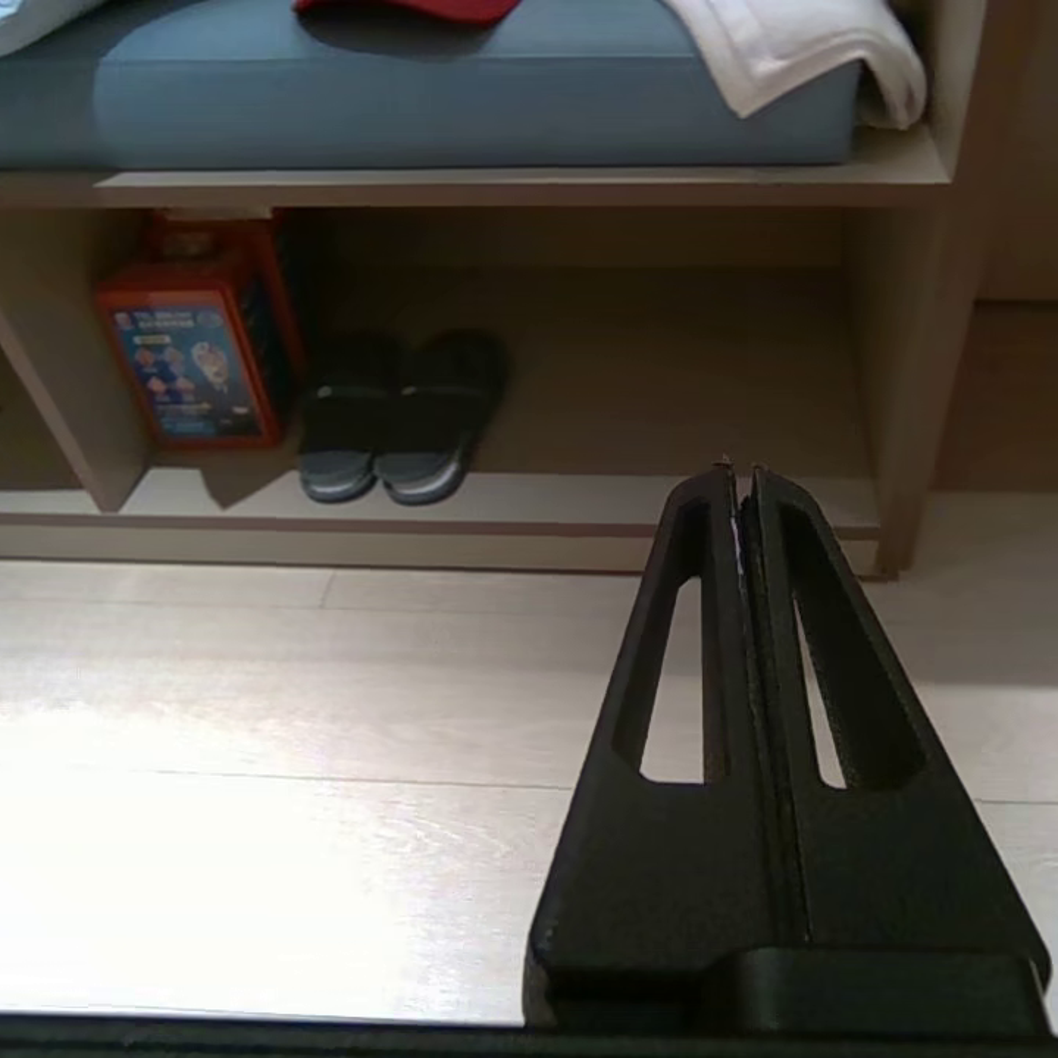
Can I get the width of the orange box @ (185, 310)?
I'd estimate 15.6 centimetres.
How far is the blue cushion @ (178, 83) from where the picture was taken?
69.4 centimetres from the camera.
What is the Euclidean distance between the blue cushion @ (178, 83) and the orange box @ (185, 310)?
About 28.7 centimetres, straight-line.
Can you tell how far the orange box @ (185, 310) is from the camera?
Around 93.5 centimetres.
